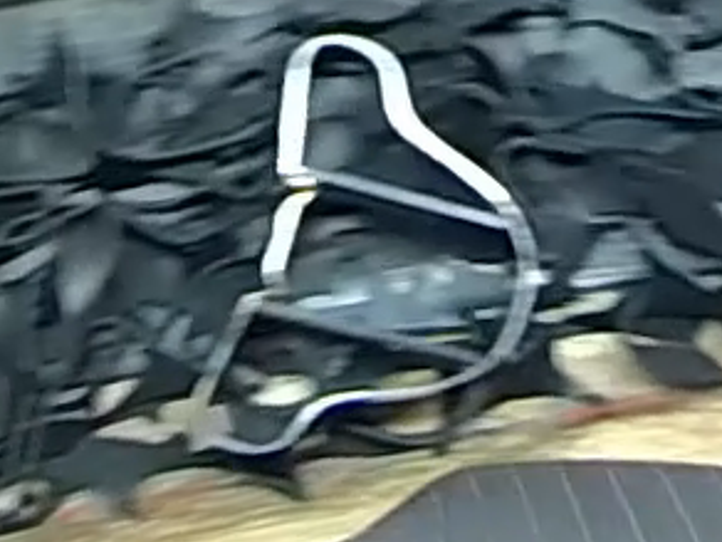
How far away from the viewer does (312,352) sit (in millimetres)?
498

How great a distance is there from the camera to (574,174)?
1.667 ft

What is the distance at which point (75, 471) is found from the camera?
494mm

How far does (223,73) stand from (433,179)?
8.3 centimetres

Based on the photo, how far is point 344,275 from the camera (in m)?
0.499

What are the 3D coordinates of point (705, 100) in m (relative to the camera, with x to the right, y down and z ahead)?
(0.122, -0.060, 0.494)

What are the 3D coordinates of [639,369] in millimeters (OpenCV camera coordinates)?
(98, 35, 496)

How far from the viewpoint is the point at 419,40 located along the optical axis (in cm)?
49.2

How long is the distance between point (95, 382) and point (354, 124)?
0.423 feet

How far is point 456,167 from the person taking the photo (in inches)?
18.52

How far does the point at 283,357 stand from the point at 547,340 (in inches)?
3.67

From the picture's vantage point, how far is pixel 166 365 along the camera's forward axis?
0.495 metres

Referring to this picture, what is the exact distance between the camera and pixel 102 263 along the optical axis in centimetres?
47.0

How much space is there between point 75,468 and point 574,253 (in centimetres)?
19.0

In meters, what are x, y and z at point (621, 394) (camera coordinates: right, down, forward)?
(0.092, 0.043, 0.498)

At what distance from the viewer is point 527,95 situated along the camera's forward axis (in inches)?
19.08

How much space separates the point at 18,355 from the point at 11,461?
0.038 m

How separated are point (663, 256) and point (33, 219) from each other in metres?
0.221
